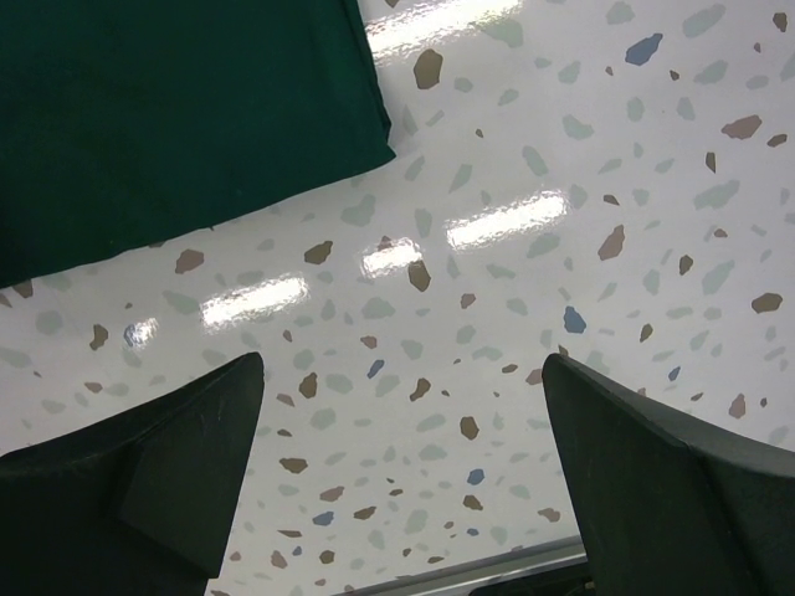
| tool tip to the green cloth at column 162, row 118 (inches) | 7.7 |
